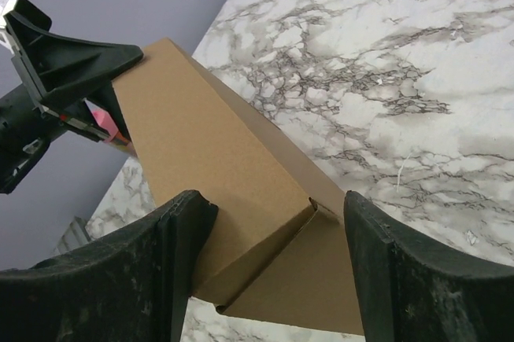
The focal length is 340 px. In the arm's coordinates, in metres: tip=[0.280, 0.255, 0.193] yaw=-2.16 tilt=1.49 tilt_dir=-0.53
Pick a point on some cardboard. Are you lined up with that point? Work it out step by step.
Cardboard: at (274, 267)
Spot straight below the gripper: (272, 198)
Gap right in the image ≈ -0.002 m
Gap up in the image ≈ -0.029 m
Image right, in the arm's axes = (cos(yaw), sin(yaw)) = (cos(-2.16), sin(-2.16)) = (-0.556, -0.831)
Image up, in the arm's axes = (-sin(yaw), cos(yaw)) = (0.831, -0.556)
Move = gap right · image right + gap up · image up = -0.002 · (-0.556, -0.831) + (-0.029) · (0.831, -0.556) = (-0.023, 0.018) m
New position = tip + move = (0.280, 0.255) + (-0.023, 0.018) = (0.257, 0.273) m
Length of the move = √((-0.023)² + 0.018²) = 0.029 m
Lined up (within 0.02 m)? 0.029 ≥ 0.02, so no
